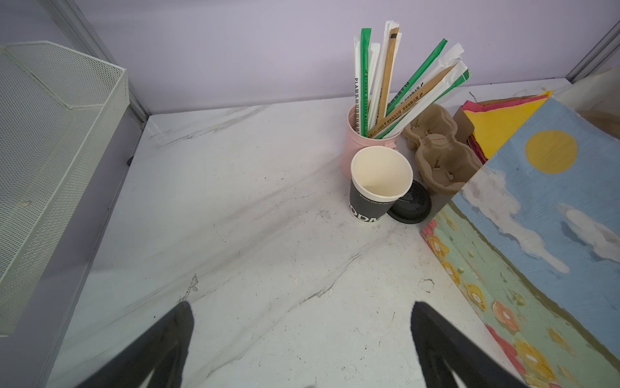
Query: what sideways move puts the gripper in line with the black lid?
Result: 193 mm to the right.
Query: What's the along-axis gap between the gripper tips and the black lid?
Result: About 269 mm.
